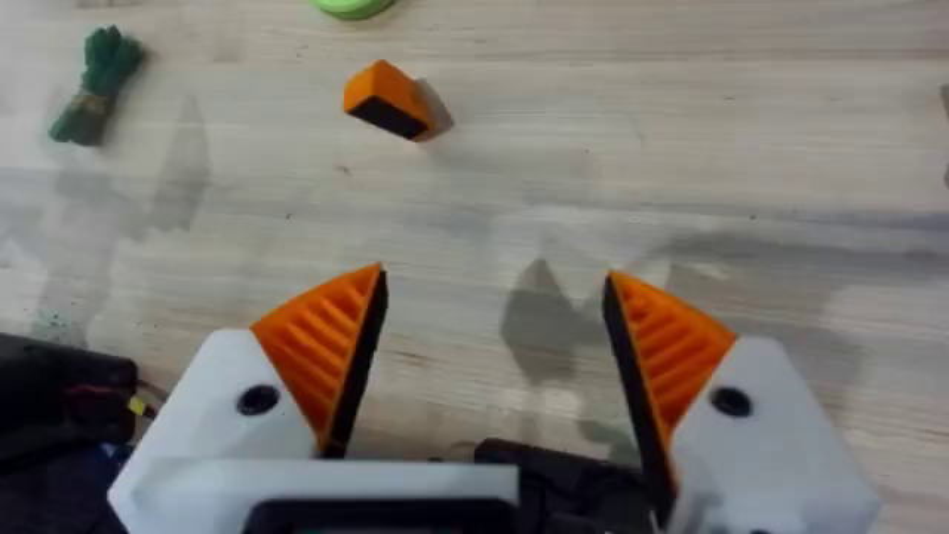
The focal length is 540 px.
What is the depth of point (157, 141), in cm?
43.6
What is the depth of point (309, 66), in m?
0.392
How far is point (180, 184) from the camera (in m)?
0.430
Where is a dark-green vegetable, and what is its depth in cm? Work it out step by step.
Pixel: (91, 86)
Opposite edges: (77, 144), (121, 32)
Span in the image = √((121 − 77)² + (144 − 32)²) = 120 px
True span ≈ 9.8 cm
Depth = focal length × true span ÷ span in the image = 540 × 9.8 ÷ 120 = 44.1 cm
